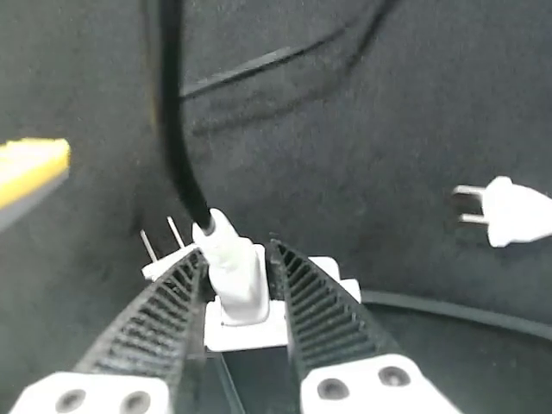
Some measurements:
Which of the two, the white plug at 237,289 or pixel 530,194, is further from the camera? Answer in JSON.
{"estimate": "pixel 530,194"}
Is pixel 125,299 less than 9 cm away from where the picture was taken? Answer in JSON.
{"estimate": false}
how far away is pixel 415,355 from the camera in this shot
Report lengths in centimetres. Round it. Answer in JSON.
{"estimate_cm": 14}
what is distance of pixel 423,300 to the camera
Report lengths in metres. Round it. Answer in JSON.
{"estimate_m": 0.15}
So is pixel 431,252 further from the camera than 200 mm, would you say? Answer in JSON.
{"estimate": false}
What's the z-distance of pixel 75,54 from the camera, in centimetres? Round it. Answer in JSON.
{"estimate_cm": 20}
